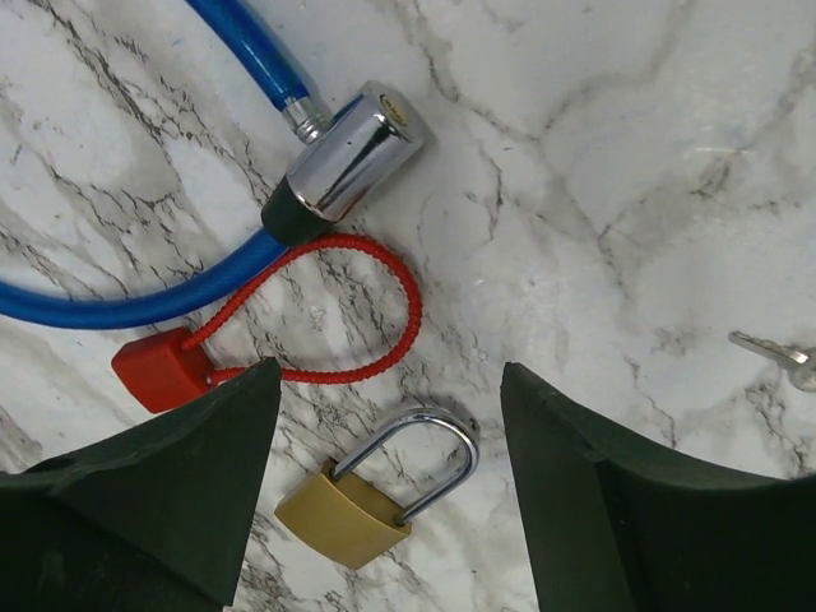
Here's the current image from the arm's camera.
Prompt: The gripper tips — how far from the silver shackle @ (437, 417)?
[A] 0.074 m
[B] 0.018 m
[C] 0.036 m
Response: [A] 0.074 m

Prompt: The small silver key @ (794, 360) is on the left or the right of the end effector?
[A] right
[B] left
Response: [A] right

